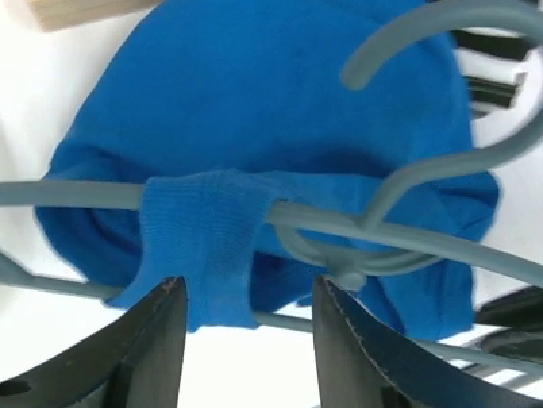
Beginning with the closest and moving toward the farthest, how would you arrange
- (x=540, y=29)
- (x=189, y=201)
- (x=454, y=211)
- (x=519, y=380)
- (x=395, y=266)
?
(x=540, y=29) → (x=189, y=201) → (x=395, y=266) → (x=454, y=211) → (x=519, y=380)

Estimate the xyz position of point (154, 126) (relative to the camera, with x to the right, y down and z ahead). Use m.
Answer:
(-0.072, -0.048, 0.324)

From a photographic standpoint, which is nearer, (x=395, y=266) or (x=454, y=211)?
(x=395, y=266)

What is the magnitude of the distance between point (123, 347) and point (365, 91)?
0.265 m

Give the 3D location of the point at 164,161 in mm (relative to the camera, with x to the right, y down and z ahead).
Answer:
(-66, -26, 322)

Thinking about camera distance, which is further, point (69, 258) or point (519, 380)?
point (519, 380)

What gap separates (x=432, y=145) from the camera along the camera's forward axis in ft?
1.163

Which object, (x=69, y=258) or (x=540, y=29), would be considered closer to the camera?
(x=540, y=29)

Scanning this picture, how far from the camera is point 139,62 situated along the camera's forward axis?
32.3 cm

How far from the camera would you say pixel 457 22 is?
0.392 feet

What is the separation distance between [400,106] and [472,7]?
0.721ft

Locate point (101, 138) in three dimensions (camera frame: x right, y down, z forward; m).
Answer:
(-0.104, -0.040, 0.320)

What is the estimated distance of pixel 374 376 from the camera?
81 mm

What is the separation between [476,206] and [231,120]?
0.181m

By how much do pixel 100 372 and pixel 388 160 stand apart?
0.924 feet

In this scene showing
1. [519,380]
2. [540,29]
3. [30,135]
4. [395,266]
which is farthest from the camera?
[519,380]

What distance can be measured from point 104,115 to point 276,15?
120 millimetres

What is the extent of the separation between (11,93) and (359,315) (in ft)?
1.039

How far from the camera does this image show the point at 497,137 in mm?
414

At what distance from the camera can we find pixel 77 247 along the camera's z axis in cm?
32.7

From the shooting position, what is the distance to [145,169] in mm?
322

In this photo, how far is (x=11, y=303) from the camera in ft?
1.107

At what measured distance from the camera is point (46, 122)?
34.7 cm
